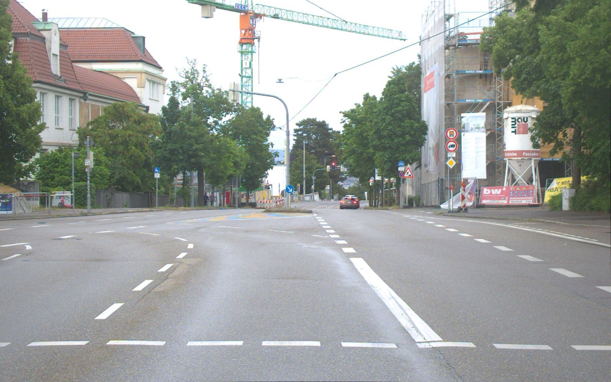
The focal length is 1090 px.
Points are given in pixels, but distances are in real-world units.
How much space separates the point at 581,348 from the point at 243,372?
3363mm

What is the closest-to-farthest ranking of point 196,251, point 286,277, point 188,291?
point 188,291 < point 286,277 < point 196,251

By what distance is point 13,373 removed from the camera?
8401 millimetres

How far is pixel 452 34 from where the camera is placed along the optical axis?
7577 centimetres

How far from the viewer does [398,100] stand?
77291 millimetres

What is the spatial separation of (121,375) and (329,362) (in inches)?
67.7

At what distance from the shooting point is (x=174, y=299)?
13.6m

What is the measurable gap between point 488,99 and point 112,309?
6483 cm

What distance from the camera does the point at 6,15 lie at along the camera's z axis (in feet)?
195

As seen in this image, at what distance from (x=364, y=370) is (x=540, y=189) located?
63.1 meters

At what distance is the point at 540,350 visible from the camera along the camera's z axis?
982 centimetres

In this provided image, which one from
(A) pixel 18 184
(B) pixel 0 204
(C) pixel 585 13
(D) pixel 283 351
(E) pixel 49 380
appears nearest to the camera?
(E) pixel 49 380

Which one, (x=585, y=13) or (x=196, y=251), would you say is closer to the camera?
(x=196, y=251)

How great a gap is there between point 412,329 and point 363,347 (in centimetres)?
128

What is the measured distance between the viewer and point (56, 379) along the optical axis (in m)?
8.02

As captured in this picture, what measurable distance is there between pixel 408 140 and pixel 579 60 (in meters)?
35.9

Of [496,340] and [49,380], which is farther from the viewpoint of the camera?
[496,340]

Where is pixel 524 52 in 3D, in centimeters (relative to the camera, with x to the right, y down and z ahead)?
(1136, -686, 5600)

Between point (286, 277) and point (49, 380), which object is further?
point (286, 277)

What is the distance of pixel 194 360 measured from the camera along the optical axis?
9044mm

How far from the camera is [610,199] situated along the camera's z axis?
152 ft

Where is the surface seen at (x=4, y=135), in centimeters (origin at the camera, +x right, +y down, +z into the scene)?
(-1642, -284, 5998)

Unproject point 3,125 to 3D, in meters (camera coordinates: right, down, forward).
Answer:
(-16.05, -3.28, 58.43)
